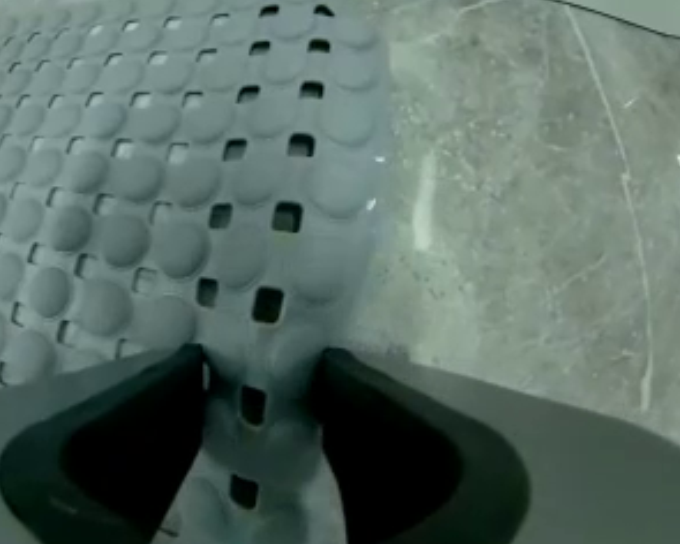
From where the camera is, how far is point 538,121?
14.1cm

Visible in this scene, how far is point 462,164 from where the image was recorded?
0.450ft

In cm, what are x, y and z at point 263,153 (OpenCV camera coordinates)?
(-2.5, -4.0, 11.1)

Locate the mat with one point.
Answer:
(277, 257)

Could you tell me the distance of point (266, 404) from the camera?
4.39 inches

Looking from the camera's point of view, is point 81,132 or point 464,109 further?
point 464,109

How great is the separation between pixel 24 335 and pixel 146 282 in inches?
2.28

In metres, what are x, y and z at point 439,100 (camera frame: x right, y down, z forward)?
(0.046, -0.073, 0.140)

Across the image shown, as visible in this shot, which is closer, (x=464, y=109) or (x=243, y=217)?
(x=243, y=217)

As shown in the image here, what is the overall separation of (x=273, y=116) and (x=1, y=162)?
124mm

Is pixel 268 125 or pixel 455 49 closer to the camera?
pixel 268 125

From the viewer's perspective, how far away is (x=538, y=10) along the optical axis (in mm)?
150

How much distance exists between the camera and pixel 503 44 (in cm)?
14.6

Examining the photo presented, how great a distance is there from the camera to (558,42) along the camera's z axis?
148 mm

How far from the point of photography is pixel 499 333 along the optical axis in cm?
12.9

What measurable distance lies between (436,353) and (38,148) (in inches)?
7.16

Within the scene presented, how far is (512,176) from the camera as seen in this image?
137 millimetres

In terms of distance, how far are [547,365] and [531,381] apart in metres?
0.01
